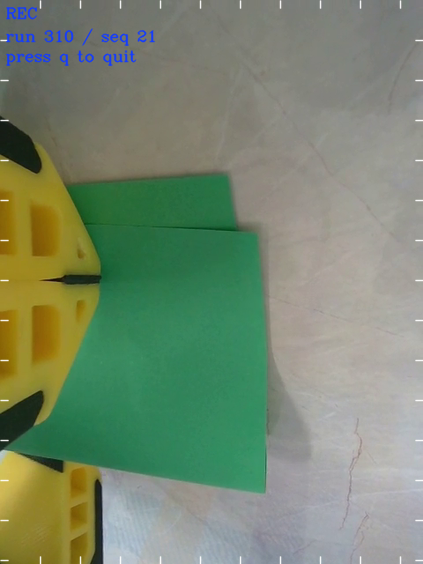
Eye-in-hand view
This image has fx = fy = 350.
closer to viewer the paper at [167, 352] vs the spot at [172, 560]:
The paper at [167, 352].
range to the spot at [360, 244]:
7 cm.
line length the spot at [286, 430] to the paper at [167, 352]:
5 cm.
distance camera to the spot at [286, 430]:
11 cm.
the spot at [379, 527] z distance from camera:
12 cm.
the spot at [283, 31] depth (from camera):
5 cm.
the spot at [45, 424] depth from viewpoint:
12 cm.
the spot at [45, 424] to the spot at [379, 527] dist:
13 cm.
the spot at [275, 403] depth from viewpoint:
10 cm.
